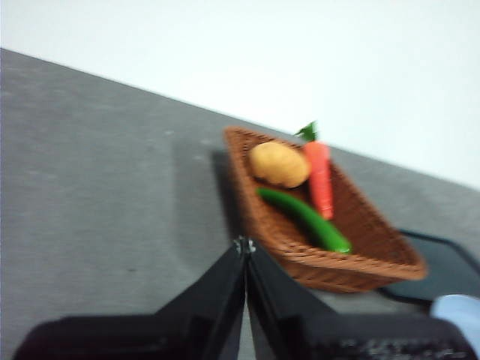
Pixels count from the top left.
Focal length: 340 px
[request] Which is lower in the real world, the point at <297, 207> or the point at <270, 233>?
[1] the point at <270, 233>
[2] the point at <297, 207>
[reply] [2]
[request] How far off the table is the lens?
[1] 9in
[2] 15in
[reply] [1]
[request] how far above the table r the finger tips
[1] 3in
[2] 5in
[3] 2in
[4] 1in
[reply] [2]
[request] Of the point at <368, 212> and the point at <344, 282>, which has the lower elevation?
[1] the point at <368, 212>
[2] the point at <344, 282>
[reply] [2]
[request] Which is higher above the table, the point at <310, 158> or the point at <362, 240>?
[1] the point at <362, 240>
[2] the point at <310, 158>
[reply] [2]
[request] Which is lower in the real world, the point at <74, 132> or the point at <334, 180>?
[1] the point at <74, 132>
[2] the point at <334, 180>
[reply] [1]
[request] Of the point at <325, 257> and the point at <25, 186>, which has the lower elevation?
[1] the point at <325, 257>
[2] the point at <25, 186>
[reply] [2]
